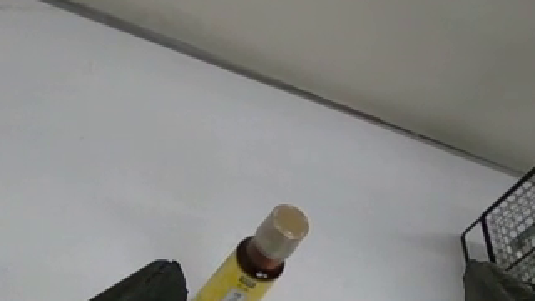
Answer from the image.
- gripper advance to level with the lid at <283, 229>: 17.3 centimeters
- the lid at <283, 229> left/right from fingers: 3.6 centimeters to the left
